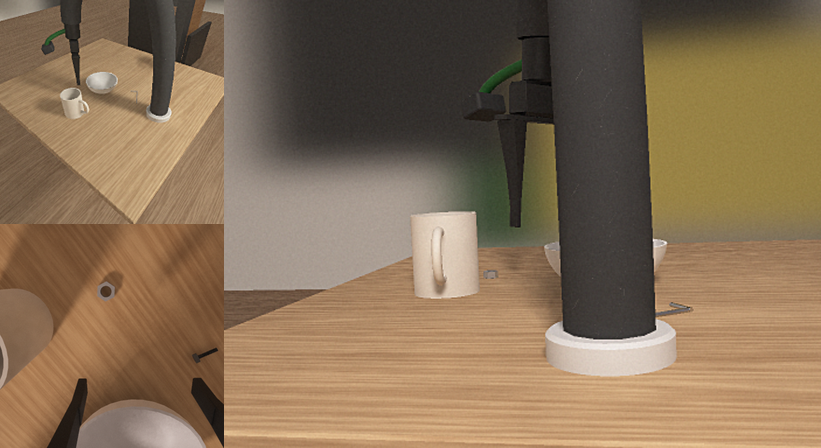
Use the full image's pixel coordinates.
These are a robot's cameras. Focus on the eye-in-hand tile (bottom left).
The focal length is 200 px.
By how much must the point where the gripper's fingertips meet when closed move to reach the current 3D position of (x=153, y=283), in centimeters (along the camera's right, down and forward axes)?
(2.0, -8.7, 4.3)

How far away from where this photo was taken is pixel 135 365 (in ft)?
0.71

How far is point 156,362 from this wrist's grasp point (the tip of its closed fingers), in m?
0.07

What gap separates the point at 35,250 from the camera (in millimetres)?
190

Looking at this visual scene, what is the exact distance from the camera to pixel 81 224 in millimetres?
182

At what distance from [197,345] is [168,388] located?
0.183 ft

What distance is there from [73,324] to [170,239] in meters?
0.12

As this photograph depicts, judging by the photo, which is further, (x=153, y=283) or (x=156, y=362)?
(x=156, y=362)

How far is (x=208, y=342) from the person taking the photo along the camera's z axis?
0.679ft

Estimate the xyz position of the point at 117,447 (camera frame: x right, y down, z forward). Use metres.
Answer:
(0.006, 0.133, 0.243)

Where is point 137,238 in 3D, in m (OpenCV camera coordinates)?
(0.023, -0.088, 0.183)

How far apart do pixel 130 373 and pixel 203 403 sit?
0.10m

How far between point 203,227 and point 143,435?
22.3cm

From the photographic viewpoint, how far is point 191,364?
214 mm

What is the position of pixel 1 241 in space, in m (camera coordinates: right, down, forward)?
(-0.104, -0.089, 0.189)

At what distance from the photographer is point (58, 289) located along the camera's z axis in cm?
19.9

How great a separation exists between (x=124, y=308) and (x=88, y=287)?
4.1cm

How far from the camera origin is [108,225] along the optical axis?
0.18 metres

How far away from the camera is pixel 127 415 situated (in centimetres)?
23.0

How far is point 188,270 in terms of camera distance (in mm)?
189

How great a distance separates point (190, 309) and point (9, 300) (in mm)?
161
